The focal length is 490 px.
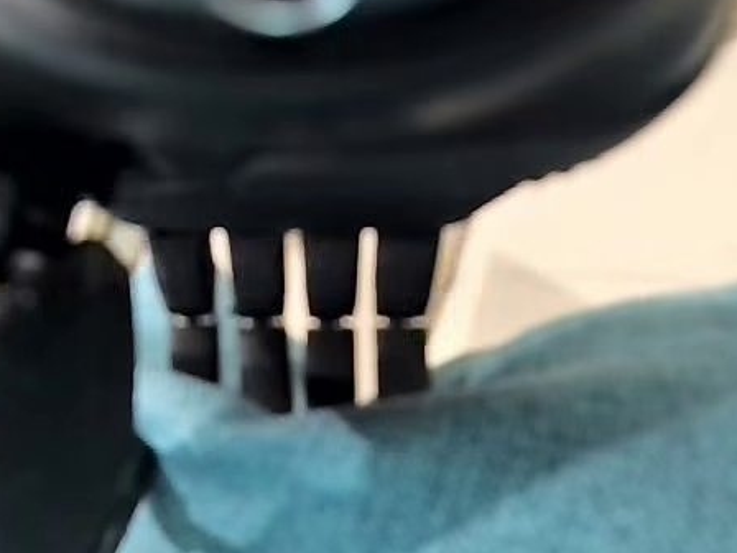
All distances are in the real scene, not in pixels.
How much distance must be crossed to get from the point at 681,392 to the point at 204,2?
0.102 meters

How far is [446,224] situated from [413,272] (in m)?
0.027

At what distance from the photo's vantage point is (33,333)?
0.060 meters

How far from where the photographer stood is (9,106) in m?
0.052

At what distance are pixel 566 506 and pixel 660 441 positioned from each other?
0.021 m

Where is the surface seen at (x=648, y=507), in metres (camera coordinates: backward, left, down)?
(-0.086, -0.048, 0.040)

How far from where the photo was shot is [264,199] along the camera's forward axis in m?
0.071

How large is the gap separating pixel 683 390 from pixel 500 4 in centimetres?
8.3

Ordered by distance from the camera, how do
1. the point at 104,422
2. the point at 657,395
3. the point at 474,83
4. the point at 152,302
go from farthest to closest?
the point at 152,302
the point at 657,395
the point at 104,422
the point at 474,83

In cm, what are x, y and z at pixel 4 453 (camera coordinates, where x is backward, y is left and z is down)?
(-5.8, 4.7, 2.3)

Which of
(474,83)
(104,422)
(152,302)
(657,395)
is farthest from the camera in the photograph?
(152,302)

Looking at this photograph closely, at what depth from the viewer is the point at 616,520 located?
0.085m

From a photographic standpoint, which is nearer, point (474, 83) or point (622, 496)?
point (474, 83)

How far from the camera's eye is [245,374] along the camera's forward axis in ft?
0.395

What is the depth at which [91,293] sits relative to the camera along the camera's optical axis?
0.223ft

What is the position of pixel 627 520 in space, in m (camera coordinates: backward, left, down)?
(-0.085, -0.044, 0.042)

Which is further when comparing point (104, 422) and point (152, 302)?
point (152, 302)

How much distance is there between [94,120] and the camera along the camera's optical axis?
0.176 ft

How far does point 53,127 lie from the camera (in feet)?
0.185

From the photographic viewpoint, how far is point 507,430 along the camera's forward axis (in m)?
0.093

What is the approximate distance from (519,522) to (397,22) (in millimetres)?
81
